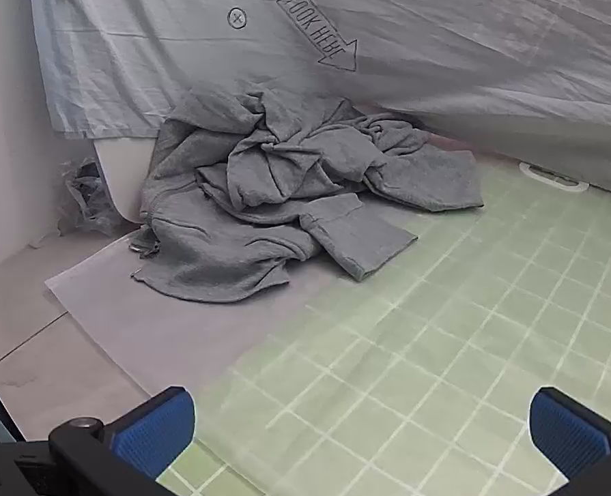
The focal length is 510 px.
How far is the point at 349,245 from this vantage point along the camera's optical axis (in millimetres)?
491

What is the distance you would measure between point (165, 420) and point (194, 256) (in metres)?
0.369

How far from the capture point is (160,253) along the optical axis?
509 mm

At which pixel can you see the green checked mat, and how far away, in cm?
(465, 321), 42.3 cm

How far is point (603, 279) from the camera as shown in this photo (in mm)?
456

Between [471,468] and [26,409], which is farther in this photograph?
[26,409]

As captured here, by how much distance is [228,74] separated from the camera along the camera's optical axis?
23.44 inches

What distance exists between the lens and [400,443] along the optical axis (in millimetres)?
332

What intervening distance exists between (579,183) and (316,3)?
16.43 inches

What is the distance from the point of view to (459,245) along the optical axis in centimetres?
50.9

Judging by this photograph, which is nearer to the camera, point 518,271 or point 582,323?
point 582,323

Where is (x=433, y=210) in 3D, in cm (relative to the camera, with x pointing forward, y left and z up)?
(55.7, -14.1, 4.2)

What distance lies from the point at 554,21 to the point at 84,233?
2.020 ft

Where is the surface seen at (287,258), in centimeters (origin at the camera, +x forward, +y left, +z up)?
(48.1, 1.7, -1.0)

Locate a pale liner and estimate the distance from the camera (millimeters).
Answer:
(144, 313), 452 millimeters

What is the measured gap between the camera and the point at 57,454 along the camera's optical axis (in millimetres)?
80

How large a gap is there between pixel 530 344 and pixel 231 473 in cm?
26.2

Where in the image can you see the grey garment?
[288,195]

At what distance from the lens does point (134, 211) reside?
1.800 ft

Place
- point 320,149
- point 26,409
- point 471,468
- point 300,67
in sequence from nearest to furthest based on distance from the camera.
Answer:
1. point 471,468
2. point 26,409
3. point 320,149
4. point 300,67
